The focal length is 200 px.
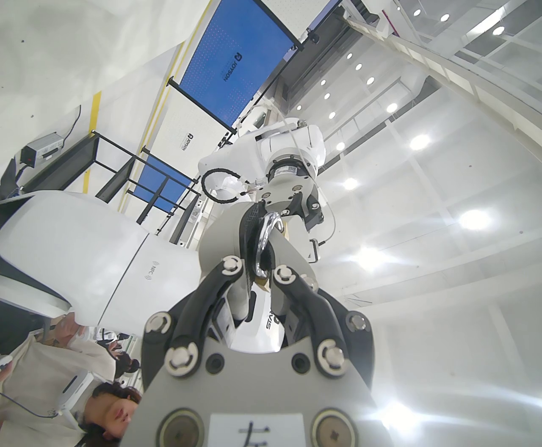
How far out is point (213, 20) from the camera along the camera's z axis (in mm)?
2290

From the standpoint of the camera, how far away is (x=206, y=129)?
11.659ft

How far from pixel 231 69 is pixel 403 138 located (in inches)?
326.68

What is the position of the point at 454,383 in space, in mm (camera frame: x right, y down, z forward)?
(5019, 4157, 4725)

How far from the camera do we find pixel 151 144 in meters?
4.061

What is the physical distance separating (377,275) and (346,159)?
5561 millimetres

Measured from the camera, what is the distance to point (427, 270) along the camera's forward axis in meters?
5.993

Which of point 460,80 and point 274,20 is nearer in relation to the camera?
point 274,20

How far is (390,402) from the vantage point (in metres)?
5.730

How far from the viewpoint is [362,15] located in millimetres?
9064

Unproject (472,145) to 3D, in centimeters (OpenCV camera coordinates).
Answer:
(686.0, -256.8, 612.2)

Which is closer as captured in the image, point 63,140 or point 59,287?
point 59,287

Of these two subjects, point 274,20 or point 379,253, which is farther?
point 379,253

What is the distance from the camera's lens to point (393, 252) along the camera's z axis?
7.176m

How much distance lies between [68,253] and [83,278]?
0.166 ft

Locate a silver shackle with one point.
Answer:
(265, 236)

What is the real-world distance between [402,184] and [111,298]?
9339mm

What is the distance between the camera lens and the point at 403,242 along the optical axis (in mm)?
6943
